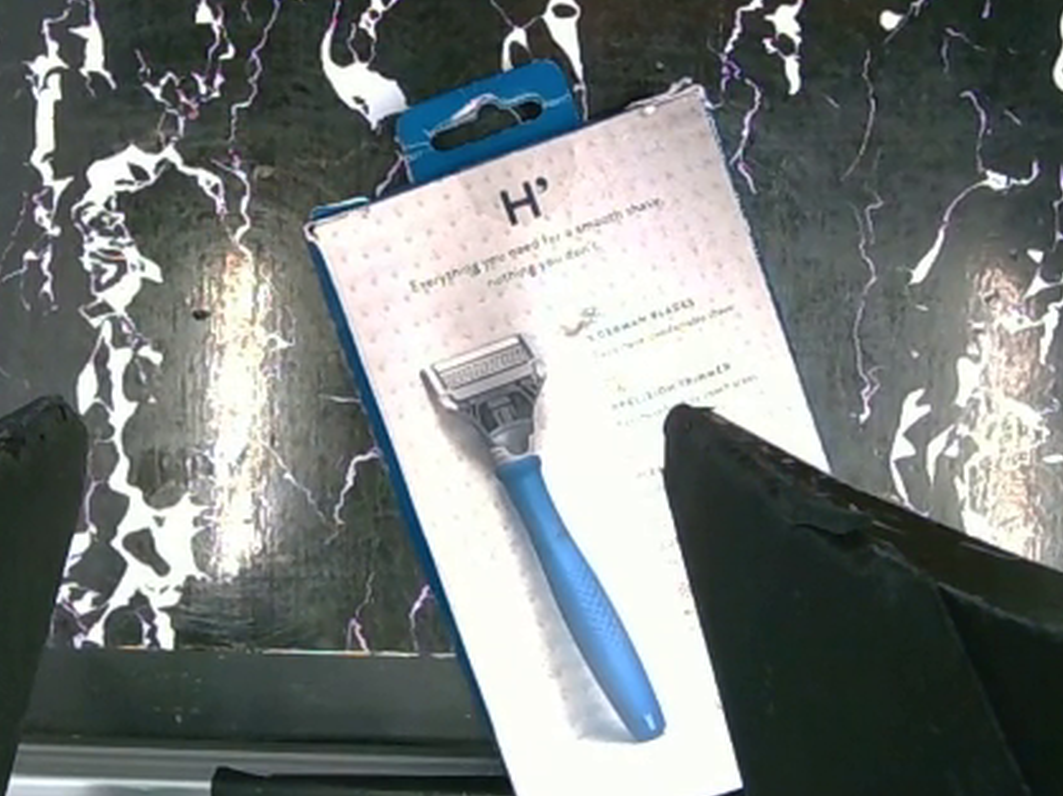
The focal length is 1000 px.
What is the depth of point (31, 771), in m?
0.32
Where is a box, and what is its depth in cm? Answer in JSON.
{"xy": [560, 265], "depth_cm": 26.6}
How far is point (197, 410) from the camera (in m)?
0.31
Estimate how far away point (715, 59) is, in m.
0.30
